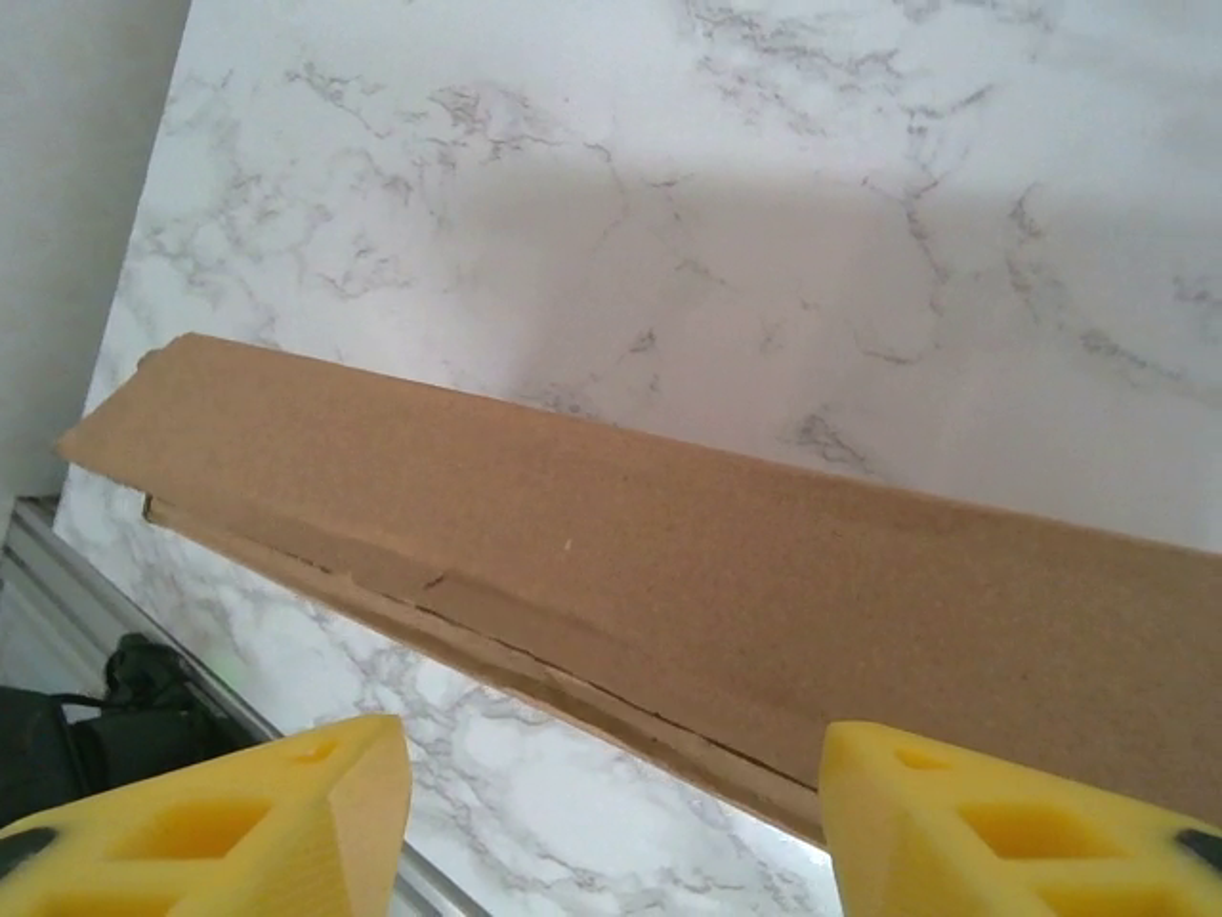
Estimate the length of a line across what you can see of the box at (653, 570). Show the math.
Real span ≈ 6.3 cm
Opposite edges: (618, 738), (681, 443)
Span in pixels = √((681 - 618)² + (738 - 443)²) = 302 px
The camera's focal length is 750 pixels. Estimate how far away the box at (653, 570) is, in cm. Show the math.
Distance = focal length · real span / span in pixels = 750 · 6.3 / 302 = 15.6 cm
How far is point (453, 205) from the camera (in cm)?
39.8
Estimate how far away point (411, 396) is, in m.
0.204
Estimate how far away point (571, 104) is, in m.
0.363
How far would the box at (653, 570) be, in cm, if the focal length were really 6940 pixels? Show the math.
Distance = focal length · real span / span in pixels = 6940 · 6.3 / 302 = 144.8 cm
